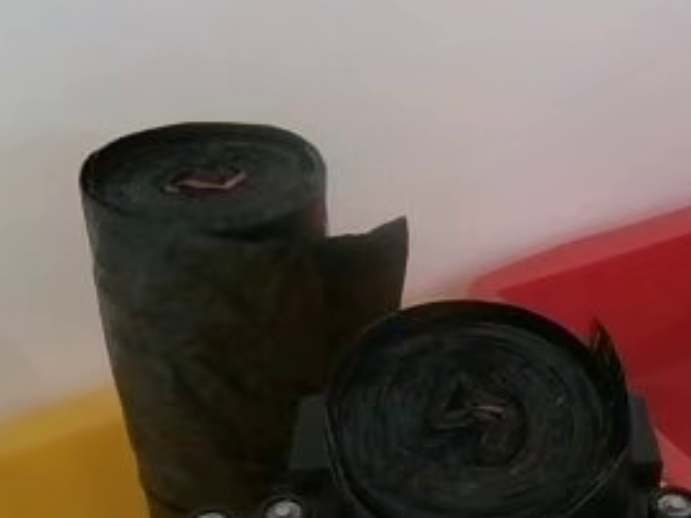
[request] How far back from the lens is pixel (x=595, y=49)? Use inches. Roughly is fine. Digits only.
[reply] 14
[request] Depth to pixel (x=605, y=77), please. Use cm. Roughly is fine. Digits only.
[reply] 35
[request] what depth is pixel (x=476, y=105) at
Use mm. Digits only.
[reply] 324
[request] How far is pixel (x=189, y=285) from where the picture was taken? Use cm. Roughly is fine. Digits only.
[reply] 19
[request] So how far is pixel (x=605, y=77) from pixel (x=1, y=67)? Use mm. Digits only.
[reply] 203
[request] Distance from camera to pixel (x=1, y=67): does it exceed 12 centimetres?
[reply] Yes.
